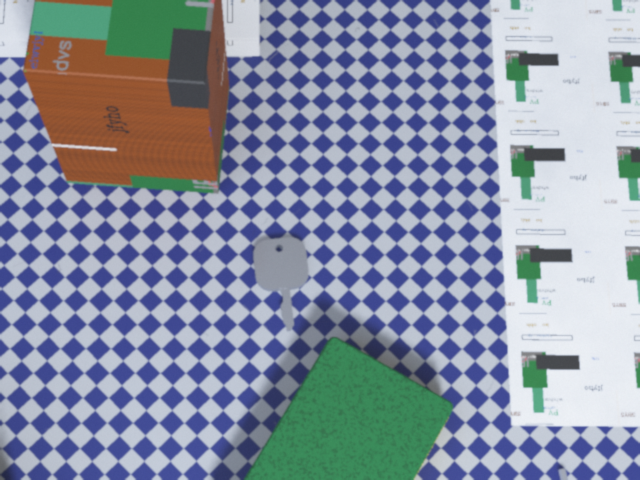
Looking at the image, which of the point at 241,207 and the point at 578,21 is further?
the point at 578,21

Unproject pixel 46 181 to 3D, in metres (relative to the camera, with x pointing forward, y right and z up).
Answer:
(0.696, -0.145, 0.031)

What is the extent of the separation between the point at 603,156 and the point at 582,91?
0.131 feet

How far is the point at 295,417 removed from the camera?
0.627 metres

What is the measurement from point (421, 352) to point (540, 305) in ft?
0.221

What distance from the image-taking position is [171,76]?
578 millimetres

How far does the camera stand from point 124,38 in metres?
0.584

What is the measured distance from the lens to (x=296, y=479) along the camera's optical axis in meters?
0.616

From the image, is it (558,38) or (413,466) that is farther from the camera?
(558,38)

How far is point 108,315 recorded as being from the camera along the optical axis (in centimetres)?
67.1

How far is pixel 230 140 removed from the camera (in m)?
0.707

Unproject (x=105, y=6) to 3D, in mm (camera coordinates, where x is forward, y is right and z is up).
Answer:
(589, -96, 105)

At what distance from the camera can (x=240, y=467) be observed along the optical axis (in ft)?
2.117

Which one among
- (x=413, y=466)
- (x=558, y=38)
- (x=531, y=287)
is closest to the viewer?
(x=413, y=466)

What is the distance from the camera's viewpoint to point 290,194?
0.697 metres

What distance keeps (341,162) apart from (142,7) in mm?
160

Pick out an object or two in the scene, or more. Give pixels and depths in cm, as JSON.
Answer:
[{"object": "box", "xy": [132, 90], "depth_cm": 58.8}]

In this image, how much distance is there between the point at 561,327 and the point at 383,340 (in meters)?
0.092
